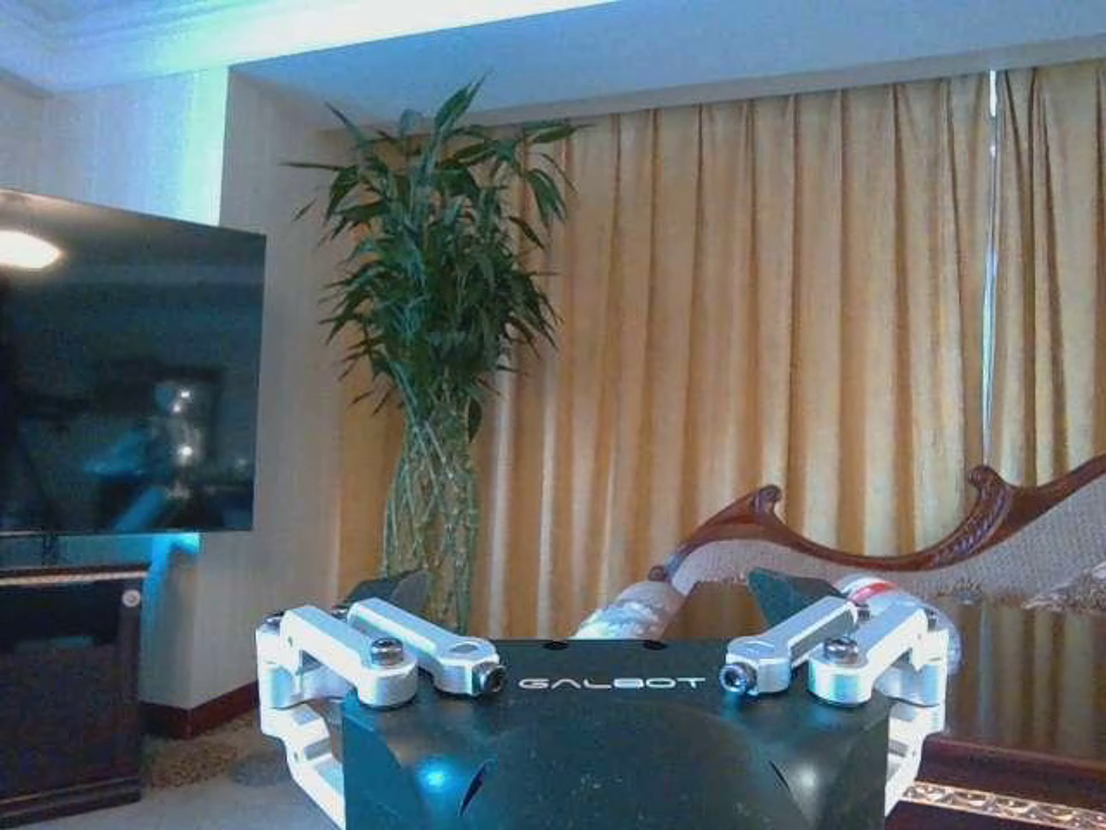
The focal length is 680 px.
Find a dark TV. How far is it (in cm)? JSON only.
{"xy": [128, 338], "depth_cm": 195.4}
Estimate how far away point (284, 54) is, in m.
2.249
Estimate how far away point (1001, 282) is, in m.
2.294
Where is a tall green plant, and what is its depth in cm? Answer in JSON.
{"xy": [436, 301], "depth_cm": 204.2}
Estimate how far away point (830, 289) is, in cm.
245.7
